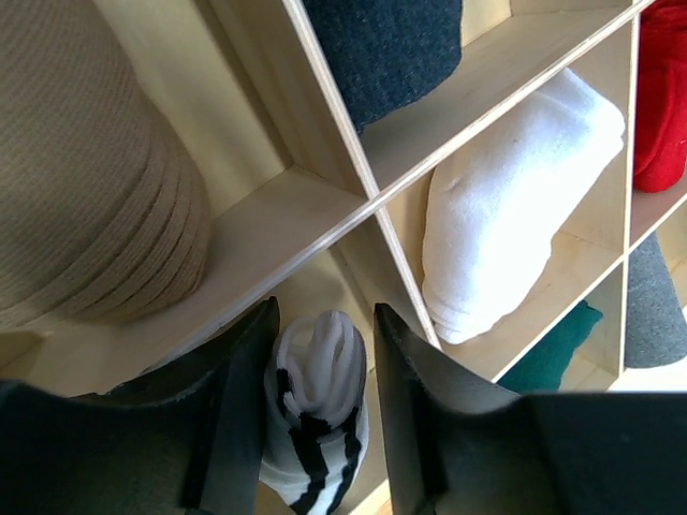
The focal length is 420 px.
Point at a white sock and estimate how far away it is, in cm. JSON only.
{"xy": [318, 429], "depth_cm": 11.7}
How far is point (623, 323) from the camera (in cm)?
22.8
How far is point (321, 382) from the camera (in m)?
0.119
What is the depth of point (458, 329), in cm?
17.9
